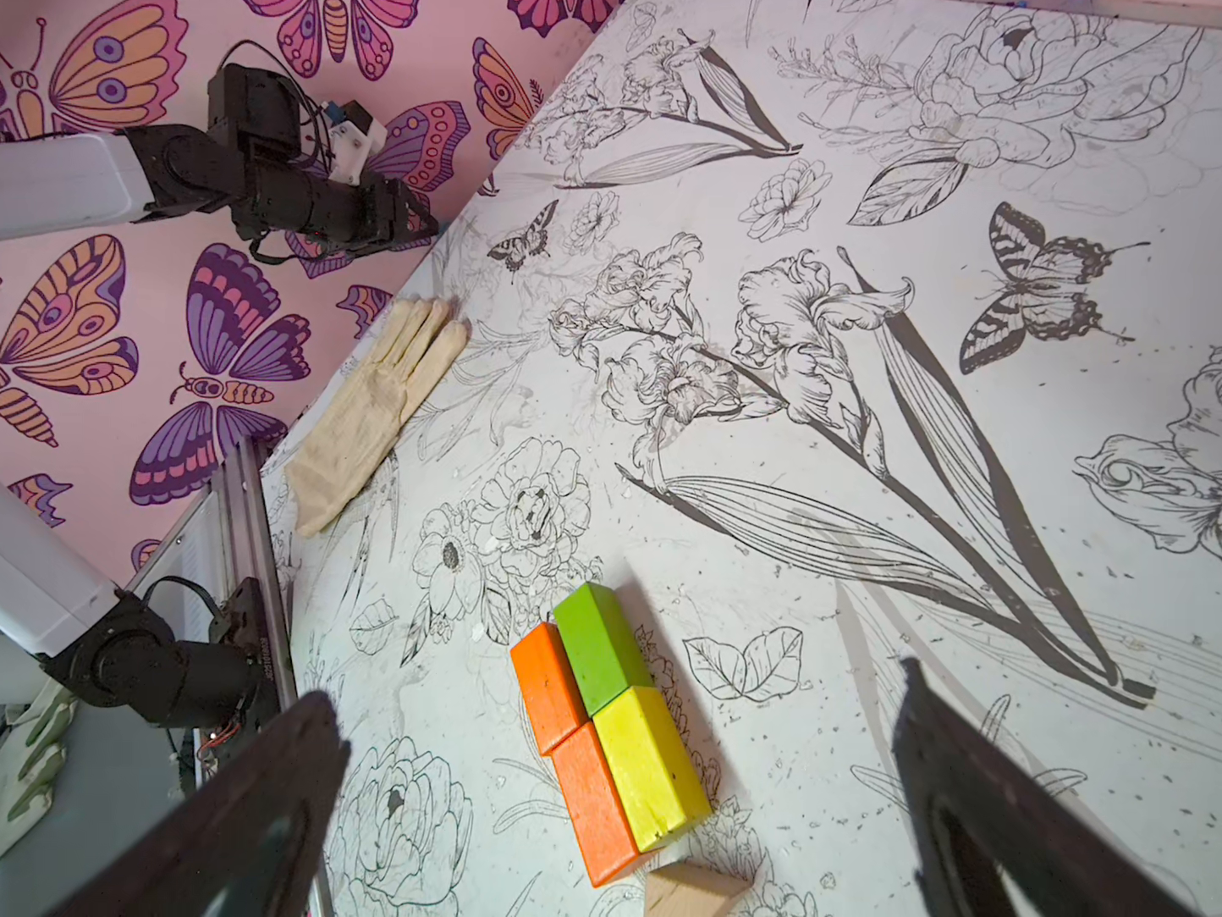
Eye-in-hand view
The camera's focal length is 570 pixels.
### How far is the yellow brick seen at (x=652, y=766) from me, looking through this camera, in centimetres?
roughly 27.6 centimetres

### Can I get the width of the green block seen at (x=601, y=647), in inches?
roughly 1.5 inches

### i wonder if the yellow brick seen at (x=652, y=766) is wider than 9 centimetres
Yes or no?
no

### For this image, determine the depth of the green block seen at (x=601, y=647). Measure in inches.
roughly 12.4 inches

